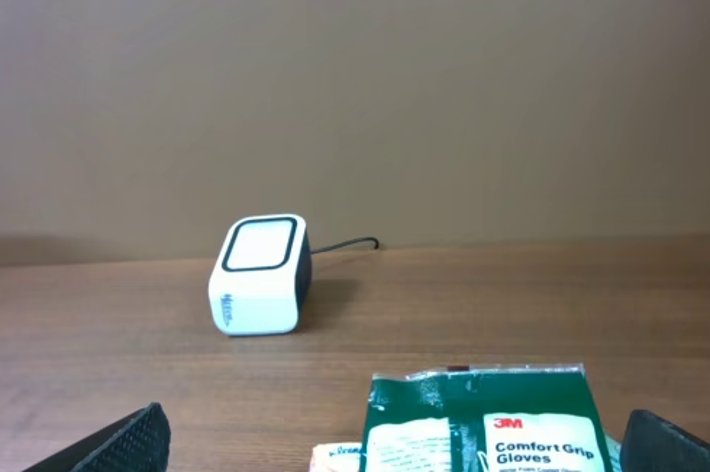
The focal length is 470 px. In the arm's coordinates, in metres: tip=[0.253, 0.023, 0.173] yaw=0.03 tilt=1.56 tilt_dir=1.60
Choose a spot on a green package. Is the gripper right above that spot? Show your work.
Green package: pixel (484, 449)
Where the gripper would land: below the picture
Error right in the picture ≈ 0.035 m
Error up in the picture ≈ 0.112 m
Picture right, in the arm's axes = (cos(yaw), sin(yaw)) = (cos(0.03), sin(0.03)) = (1.000, 0.030)
Picture up, in the arm's axes = (-sin(yaw), cos(yaw)) = (-0.030, 1.000)
Move = error right × picture right + error up × picture up = 0.035 × (1.000, 0.030) + 0.112 × (-0.030, 1.000) = (0.032, 0.113) m
Target = tip + move = (0.253, 0.023) + (0.032, 0.113) = (0.285, 0.136) m
Length of the move = √(0.032² + 0.113²) = 0.117 m
Lined up (within 0.02 m)? 0.117 ≥ 0.02, so no
